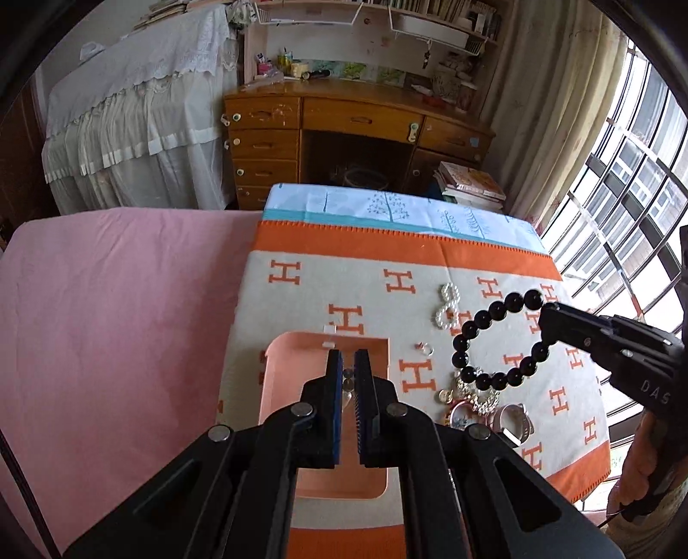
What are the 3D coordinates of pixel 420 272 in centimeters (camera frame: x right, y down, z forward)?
(12.6, -3.1, 41.7)

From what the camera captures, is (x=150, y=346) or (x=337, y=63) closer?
(x=150, y=346)

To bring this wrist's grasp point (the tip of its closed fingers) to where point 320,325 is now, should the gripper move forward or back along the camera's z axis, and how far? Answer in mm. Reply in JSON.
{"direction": "forward", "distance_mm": 214}

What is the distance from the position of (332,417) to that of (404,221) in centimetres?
46.8

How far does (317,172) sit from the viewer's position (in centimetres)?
130.9

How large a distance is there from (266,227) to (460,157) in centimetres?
99.3

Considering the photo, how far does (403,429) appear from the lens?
6.8 centimetres

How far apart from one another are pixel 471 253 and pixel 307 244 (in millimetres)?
306

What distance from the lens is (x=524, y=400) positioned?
302 millimetres

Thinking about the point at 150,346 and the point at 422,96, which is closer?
the point at 150,346

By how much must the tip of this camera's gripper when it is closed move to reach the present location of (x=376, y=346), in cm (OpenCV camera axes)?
(3.9, 2.9, 17.2)

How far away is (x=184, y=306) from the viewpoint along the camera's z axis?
18.57 inches

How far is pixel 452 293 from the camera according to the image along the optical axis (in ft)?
1.312

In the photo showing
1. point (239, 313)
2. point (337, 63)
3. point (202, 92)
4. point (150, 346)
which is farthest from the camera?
point (337, 63)

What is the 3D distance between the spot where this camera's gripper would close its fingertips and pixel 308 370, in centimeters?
18.9

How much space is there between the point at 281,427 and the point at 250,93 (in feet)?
3.824

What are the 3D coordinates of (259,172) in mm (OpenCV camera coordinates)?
(-398, -567, 1129)

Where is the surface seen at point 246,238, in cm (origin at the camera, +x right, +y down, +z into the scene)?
(-22.5, -12.4, 58.5)

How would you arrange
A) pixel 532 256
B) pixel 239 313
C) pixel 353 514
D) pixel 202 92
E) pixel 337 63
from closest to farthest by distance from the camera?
1. pixel 353 514
2. pixel 239 313
3. pixel 532 256
4. pixel 202 92
5. pixel 337 63

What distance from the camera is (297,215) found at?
0.464 metres

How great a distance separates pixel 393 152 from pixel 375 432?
1.309m

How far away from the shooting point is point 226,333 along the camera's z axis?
0.453 meters

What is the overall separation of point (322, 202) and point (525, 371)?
0.449 meters

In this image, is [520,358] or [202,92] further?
[202,92]

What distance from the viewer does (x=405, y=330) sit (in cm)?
35.4

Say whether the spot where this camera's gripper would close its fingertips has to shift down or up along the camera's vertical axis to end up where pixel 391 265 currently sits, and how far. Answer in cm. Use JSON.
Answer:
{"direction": "up", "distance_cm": 7.7}

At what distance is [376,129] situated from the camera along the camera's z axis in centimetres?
94.0
